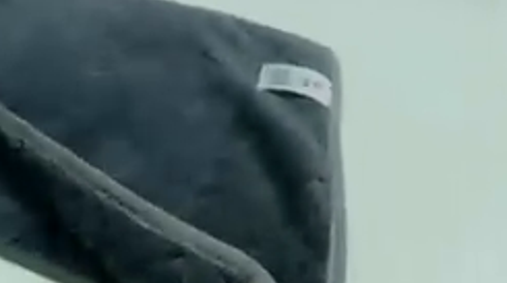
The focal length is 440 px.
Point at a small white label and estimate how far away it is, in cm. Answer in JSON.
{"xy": [294, 81], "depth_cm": 29.3}
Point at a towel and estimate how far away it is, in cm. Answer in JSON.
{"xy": [44, 87], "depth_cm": 24.5}
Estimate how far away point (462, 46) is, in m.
0.433
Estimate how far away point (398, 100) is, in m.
0.316
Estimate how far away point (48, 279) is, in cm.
15.7
